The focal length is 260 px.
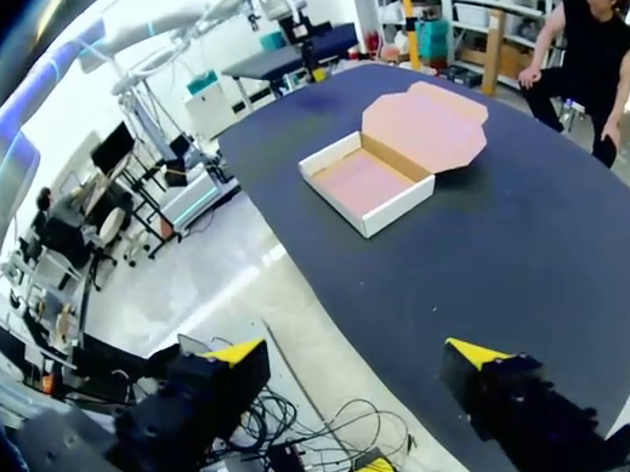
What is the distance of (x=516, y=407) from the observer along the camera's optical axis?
1.58 inches

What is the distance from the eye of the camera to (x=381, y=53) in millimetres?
2595

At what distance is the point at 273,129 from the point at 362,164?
0.348 m

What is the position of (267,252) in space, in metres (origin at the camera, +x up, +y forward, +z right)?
(-0.095, 1.435, -0.271)

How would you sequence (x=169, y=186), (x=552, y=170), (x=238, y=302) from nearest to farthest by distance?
(x=552, y=170) → (x=238, y=302) → (x=169, y=186)

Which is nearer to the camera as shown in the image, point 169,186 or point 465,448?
point 465,448

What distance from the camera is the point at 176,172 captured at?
1.566m

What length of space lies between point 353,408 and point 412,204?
33.53 inches

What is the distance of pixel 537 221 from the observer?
291mm

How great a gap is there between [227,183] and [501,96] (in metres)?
2.665

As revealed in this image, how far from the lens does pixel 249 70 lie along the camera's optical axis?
4.689 ft

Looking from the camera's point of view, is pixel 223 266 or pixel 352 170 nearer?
pixel 352 170

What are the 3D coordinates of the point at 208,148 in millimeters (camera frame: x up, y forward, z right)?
(1019, 2693, -1283)

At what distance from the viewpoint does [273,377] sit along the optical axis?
36.17 inches

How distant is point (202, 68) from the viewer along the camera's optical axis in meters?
2.343

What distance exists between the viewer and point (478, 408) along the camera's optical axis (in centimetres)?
5.8

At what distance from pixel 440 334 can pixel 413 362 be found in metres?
0.047

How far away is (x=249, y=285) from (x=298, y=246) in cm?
102.0

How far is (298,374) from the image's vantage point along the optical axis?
97.6 centimetres

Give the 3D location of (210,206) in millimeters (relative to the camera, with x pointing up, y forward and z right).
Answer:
(222, 1810, -797)

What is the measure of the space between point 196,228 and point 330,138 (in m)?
1.574

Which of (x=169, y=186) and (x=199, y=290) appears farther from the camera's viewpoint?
(x=169, y=186)

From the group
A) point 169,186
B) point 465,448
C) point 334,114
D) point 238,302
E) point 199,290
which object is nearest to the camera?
point 465,448
